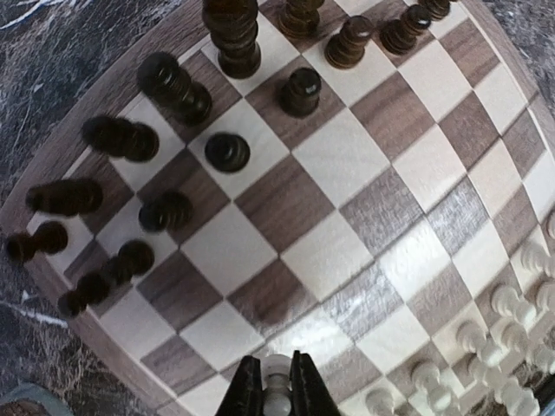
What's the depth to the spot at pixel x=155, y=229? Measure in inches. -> 3.7 inches
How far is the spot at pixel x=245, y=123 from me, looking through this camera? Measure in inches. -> 4.6 inches
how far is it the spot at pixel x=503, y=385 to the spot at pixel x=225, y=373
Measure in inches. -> 5.7 inches
